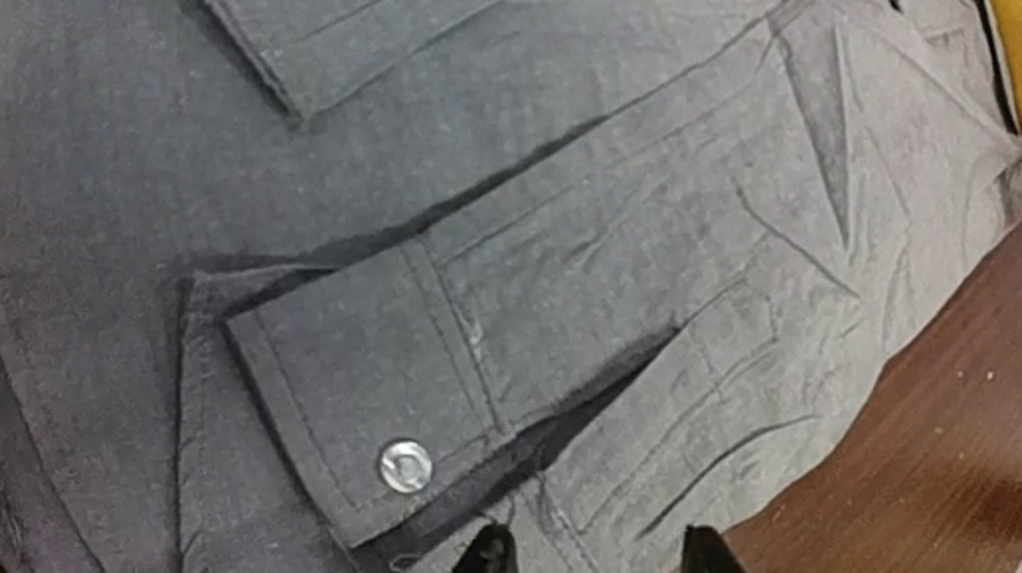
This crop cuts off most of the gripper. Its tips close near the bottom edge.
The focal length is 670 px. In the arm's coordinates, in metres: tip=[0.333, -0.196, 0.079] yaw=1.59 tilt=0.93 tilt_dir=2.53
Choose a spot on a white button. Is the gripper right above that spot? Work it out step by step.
White button: pixel (406, 467)
Going straight down, the gripper lands at: (427, 500)
Error right in the image ≈ -0.005 m
Error up in the image ≈ 0.008 m
Image right, in the arm's axes = (cos(yaw), sin(yaw)) = (cos(1.59), sin(1.59)) = (-0.019, 1.000)
Image up, in the arm's axes = (-sin(yaw), cos(yaw)) = (-1.000, -0.019)
Move = error right * image right + error up * image up = -0.005 * (-0.019, 1.000) + 0.008 * (-1.000, -0.019) = (-0.008, -0.005) m
Goal = tip + move = (0.333, -0.196) + (-0.008, -0.005) = (0.325, -0.201) m
Length of the move = sqrt((-0.008)^2 + (-0.005)^2) = 0.009 m
Lined up (within 0.02 m)? 0.009 < 0.02, so yes
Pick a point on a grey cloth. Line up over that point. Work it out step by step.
Grey cloth: pixel (507, 111)
Going straight down, the gripper lands at: (427, 500)
Error right in the image ≈ 0.016 m
Error up in the image ≈ 0.100 m
Image right, in the arm's axes = (cos(yaw), sin(yaw)) = (cos(1.59), sin(1.59)) = (-0.019, 1.000)
Image up, in the arm's axes = (-sin(yaw), cos(yaw)) = (-1.000, -0.019)
Move = error right * image right + error up * image up = 0.016 * (-0.019, 1.000) + 0.100 * (-1.000, -0.019) = (-0.100, 0.014) m
Goal = tip + move = (0.333, -0.196) + (-0.100, 0.014) = (0.233, -0.182) m
Length of the move = sqrt((-0.100)^2 + 0.014^2) = 0.101 m
Lined up before moving (within 0.02 m)? 0.101 >= 0.02, so no
